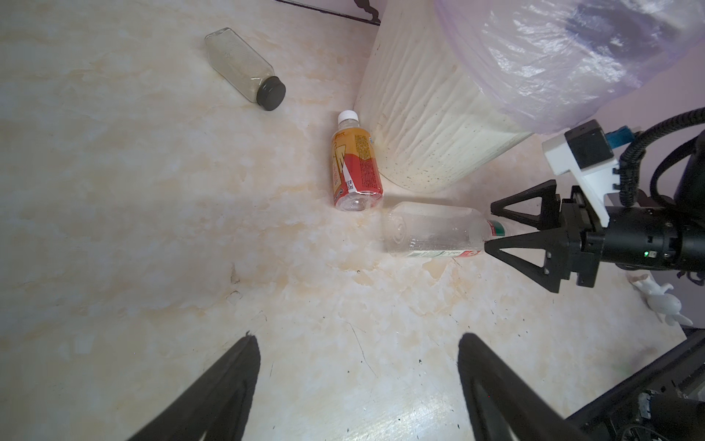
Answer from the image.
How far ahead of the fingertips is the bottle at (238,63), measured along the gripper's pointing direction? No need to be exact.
307mm.
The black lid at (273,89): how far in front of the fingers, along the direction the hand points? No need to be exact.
299mm.
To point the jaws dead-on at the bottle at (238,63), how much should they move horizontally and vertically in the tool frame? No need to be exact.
Left by 152mm; up by 106mm.
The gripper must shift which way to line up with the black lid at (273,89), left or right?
Left.
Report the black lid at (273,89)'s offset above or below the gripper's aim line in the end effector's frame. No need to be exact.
Up by 77mm.
